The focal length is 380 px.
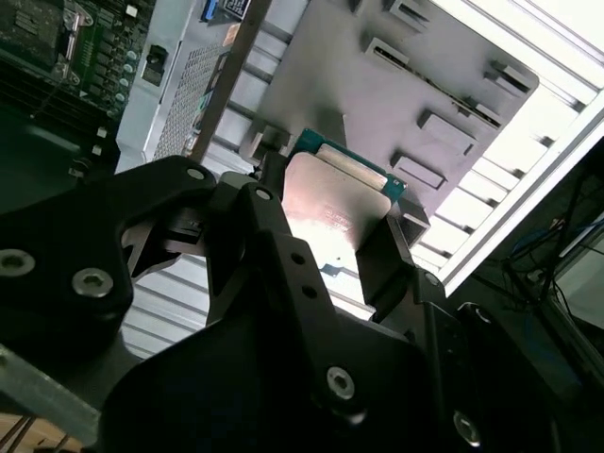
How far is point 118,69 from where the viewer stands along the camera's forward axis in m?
0.34

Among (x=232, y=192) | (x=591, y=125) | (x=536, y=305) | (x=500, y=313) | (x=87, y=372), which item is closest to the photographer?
(x=87, y=372)

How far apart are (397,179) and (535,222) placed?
144.2cm

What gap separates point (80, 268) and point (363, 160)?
105 mm

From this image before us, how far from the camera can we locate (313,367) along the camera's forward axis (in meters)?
0.06

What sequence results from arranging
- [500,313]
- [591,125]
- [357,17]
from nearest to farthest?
1. [357,17]
2. [591,125]
3. [500,313]

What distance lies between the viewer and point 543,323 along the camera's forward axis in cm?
105.6

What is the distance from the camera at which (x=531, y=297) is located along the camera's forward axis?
1.12m

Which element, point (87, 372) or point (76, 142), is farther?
point (76, 142)

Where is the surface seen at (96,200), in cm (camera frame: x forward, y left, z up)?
(8.2, 4.5, 0.5)

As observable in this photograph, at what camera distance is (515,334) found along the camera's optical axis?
63.59 inches

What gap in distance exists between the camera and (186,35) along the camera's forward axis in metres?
0.19

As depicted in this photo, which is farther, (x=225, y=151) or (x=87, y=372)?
(x=225, y=151)

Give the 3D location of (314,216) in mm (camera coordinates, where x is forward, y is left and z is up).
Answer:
(151, -6, 3)

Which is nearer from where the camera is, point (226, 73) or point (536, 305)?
point (226, 73)

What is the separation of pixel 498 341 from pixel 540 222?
1476 millimetres

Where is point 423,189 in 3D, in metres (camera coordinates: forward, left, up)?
(0.396, -0.130, 0.036)

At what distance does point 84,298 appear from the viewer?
0.201ft

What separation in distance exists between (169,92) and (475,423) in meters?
0.21

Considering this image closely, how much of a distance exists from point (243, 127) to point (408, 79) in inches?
6.49

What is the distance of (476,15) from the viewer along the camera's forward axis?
318mm

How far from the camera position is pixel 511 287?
1357mm

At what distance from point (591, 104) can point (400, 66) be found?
0.634 feet
